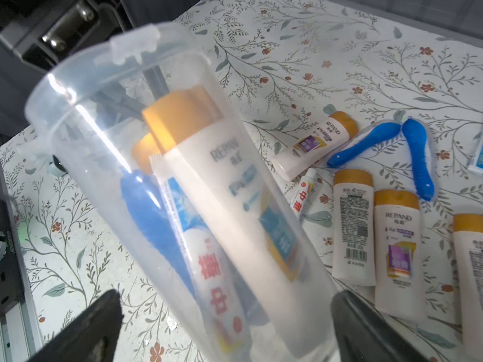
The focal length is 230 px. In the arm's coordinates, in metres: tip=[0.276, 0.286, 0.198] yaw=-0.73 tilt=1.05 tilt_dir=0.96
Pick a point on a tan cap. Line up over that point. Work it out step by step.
Tan cap: pixel (477, 223)
Spot straight below the gripper: (265, 321)
Gap right in the image ~ 0.217 m
Gap up in the image ~ 0.079 m
Image right, in the arm's axes = (cos(yaw), sin(yaw)) = (cos(-0.73), sin(-0.73)) = (0.745, -0.667)
Image up, in the arm's axes = (-sin(yaw), cos(yaw)) = (0.667, 0.745)
Move = gap right * image right + gap up * image up = 0.217 * (0.745, -0.667) + 0.079 * (0.667, 0.745) = (0.214, -0.086) m
New position = tip + move = (0.276, 0.286) + (0.214, -0.086) = (0.490, 0.200) m
Distance to move = sqrt(0.214**2 + (-0.086)**2) = 0.231 m
Lined up before the move (within 0.02 m)? 0.231 >= 0.02, so no
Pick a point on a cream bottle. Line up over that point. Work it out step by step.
Cream bottle: pixel (352, 182)
Spot straight below the gripper: (265, 321)
Gap right in the image ~ 0.113 m
Gap up in the image ~ 0.131 m
Image right, in the arm's axes = (cos(yaw), sin(yaw)) = (cos(-0.73), sin(-0.73)) = (0.745, -0.667)
Image up, in the arm's axes = (-sin(yaw), cos(yaw)) = (0.667, 0.745)
Move = gap right * image right + gap up * image up = 0.113 * (0.745, -0.667) + 0.131 * (0.667, 0.745) = (0.172, 0.022) m
New position = tip + move = (0.276, 0.286) + (0.172, 0.022) = (0.448, 0.308) m
Distance to move = sqrt(0.172**2 + 0.022**2) = 0.173 m
Lined up before the move (within 0.02 m)? 0.173 >= 0.02, so no
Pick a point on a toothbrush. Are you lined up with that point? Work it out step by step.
Toothbrush: pixel (384, 130)
Spot straight below the gripper: (265, 321)
Gap right in the image ~ 0.171 m
Gap up in the image ~ 0.199 m
Image right, in the arm's axes = (cos(yaw), sin(yaw)) = (cos(-0.73), sin(-0.73)) = (0.745, -0.667)
Image up, in the arm's axes = (-sin(yaw), cos(yaw)) = (0.667, 0.745)
Move = gap right * image right + gap up * image up = 0.171 * (0.745, -0.667) + 0.199 * (0.667, 0.745) = (0.260, 0.034) m
New position = tip + move = (0.276, 0.286) + (0.260, 0.034) = (0.536, 0.320) m
Distance to move = sqrt(0.260**2 + 0.034**2) = 0.262 m
Lined up (within 0.02 m)? 0.262 >= 0.02, so no
